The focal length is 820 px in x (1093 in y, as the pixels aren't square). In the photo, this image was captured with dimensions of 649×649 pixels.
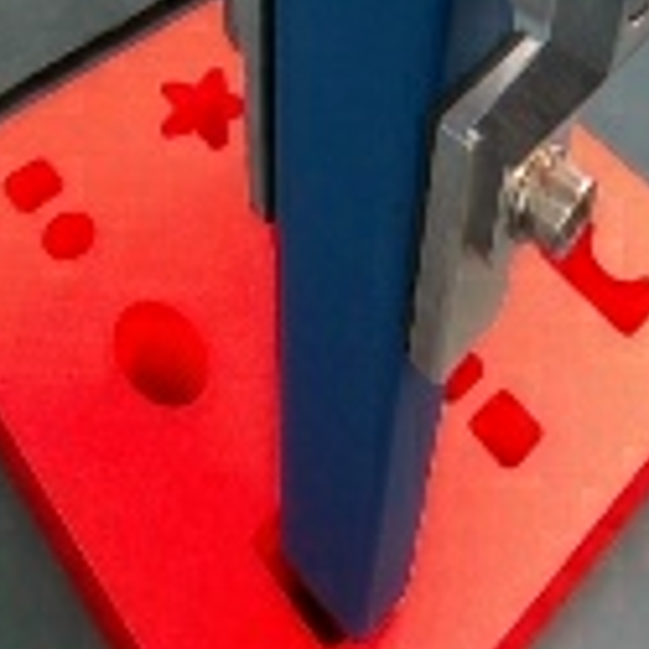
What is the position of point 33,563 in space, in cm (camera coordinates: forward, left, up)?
(27.3, 10.0, -6.2)

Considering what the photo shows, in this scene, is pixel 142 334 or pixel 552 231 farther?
pixel 142 334

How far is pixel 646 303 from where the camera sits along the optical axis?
0.969 feet

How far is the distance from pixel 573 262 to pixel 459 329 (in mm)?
184

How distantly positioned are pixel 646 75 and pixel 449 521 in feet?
0.91

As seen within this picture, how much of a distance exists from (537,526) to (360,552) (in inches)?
2.99

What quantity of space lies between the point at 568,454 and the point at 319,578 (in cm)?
9.0

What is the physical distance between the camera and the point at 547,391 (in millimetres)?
262

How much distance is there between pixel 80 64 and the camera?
1.333 feet

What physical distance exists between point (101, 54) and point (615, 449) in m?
0.29

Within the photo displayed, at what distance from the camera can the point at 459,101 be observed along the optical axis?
0.12 m

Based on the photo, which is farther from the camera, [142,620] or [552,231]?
[142,620]

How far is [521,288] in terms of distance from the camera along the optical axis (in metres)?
0.28

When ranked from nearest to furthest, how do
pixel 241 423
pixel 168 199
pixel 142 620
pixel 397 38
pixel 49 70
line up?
pixel 397 38 → pixel 142 620 → pixel 241 423 → pixel 168 199 → pixel 49 70

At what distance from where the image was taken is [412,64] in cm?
11.2

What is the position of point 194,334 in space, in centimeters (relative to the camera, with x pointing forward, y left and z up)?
(26.7, 4.3, -0.3)

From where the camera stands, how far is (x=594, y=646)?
0.888ft

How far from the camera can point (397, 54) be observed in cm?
11.3

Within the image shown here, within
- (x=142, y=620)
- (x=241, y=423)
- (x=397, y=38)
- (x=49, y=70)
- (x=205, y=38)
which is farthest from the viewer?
(x=49, y=70)

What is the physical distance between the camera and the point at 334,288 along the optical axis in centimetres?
14.7

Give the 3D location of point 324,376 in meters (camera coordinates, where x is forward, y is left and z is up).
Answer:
(0.163, 0.000, -0.008)

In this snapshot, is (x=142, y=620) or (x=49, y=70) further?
(x=49, y=70)

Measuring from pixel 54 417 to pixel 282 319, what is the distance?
0.11m
